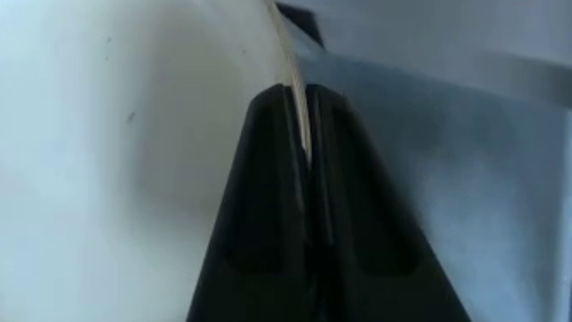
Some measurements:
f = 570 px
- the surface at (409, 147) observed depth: 90 centimeters
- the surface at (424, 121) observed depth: 88 centimeters
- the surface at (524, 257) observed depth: 86 centimeters
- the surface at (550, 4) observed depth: 49 centimeters
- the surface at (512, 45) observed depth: 50 centimeters
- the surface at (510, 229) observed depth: 86 centimeters
